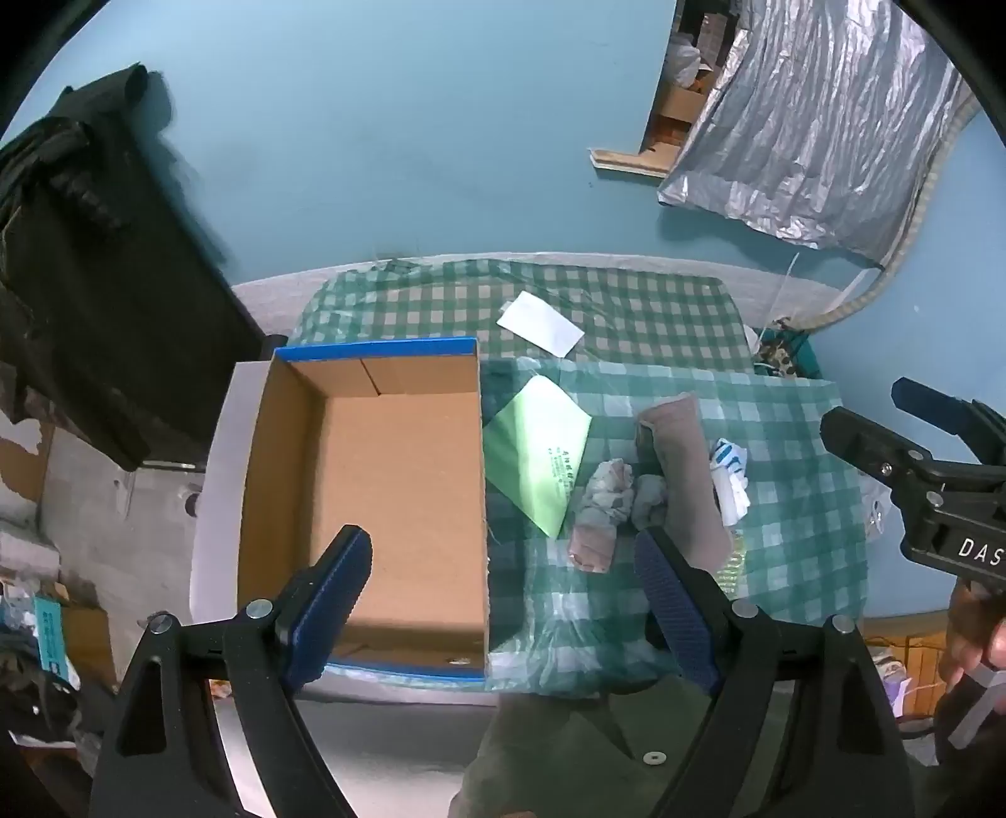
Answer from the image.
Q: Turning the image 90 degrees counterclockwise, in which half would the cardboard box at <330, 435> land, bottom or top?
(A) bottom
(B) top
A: (A) bottom
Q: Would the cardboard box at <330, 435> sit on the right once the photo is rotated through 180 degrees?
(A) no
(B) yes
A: (B) yes
